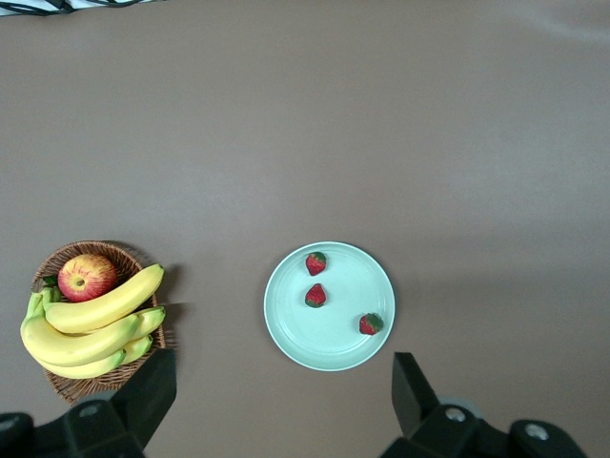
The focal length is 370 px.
If the camera pans left, does the apple leave the frame earlier or later than whatever is at the centre right now?

Later

From the camera's view, does putting your hand on the left side of the apple and pushing move the apple toward the small red strawberry at (372, 323)?

Yes

Which item needs only a narrow doorway for the arm to carry it through, the apple or the plate at (322, 339)?

The apple

On a crowded shelf, which would be easier to squeeze into a gap, the apple or the plate at (322, 339)?

The apple

